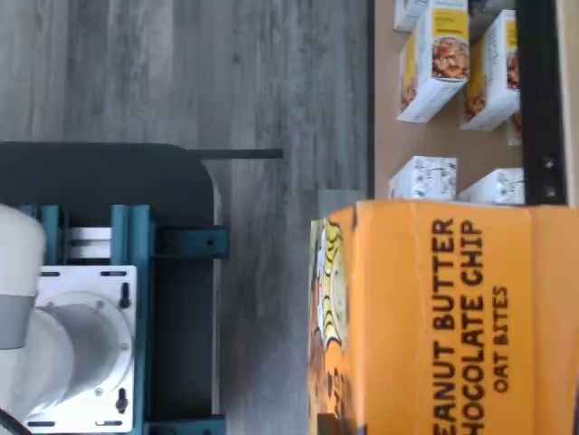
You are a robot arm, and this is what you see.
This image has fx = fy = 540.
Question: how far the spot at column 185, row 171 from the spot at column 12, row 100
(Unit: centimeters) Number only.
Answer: 55.2

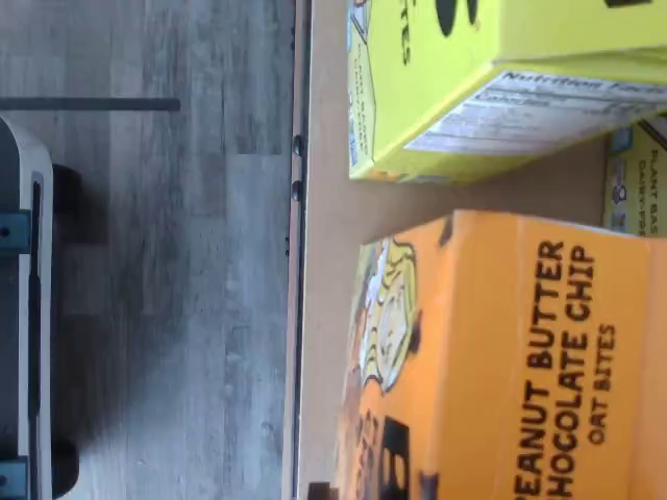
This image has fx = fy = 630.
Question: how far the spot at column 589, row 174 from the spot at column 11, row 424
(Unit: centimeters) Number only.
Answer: 59.5

